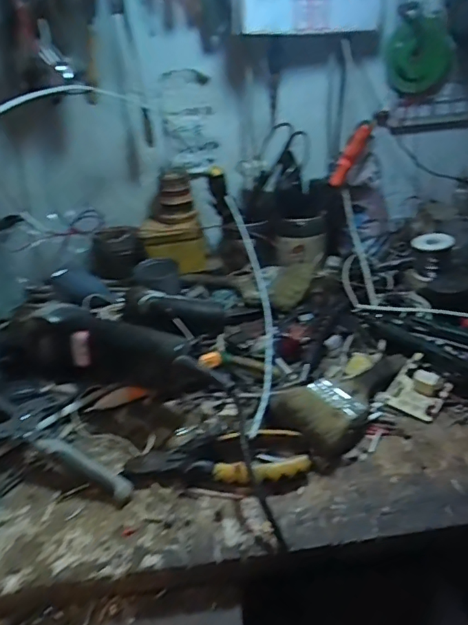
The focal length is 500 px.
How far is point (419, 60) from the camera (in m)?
0.699
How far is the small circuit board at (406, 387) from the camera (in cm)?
50.3
